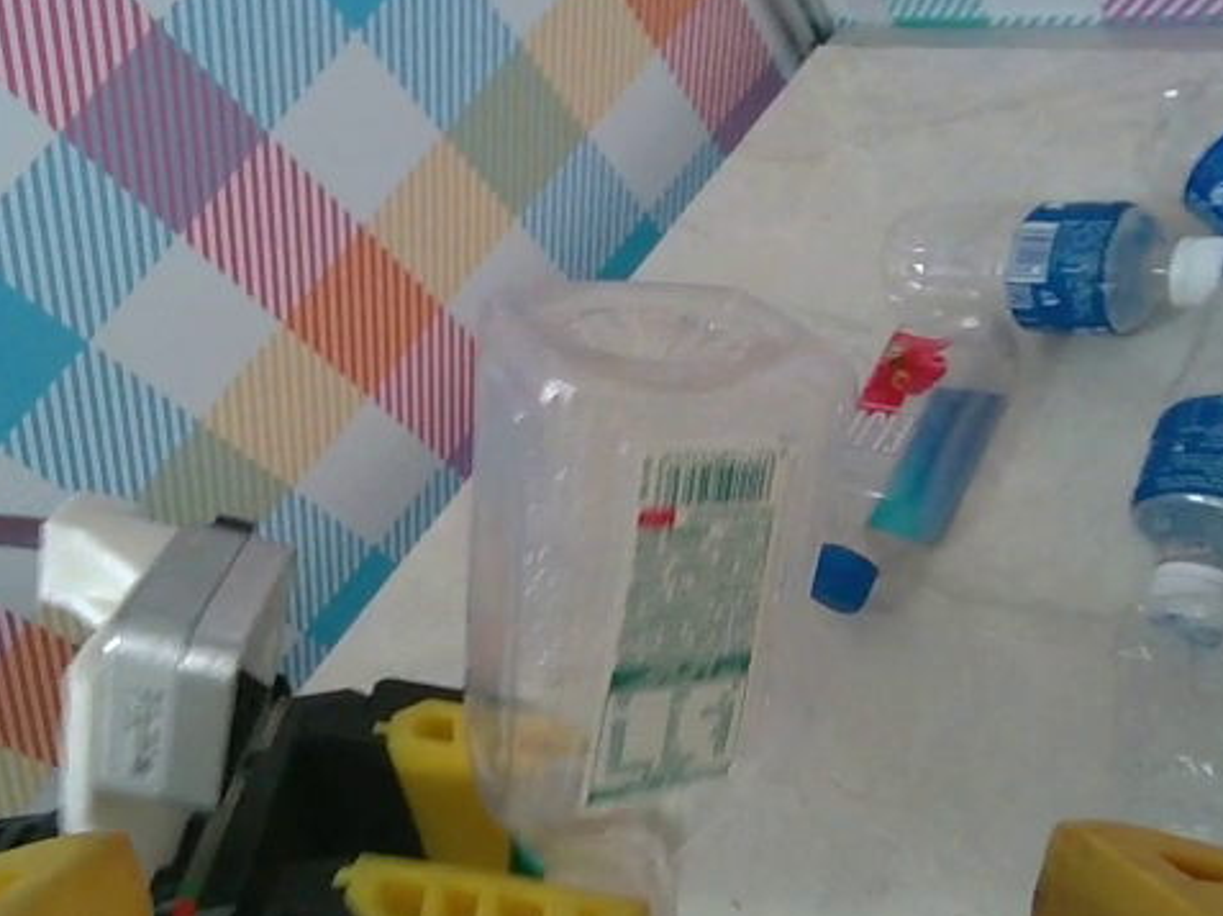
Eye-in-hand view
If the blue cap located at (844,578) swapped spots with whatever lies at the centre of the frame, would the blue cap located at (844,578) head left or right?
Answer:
left
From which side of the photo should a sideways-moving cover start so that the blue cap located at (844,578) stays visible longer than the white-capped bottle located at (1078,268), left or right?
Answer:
right
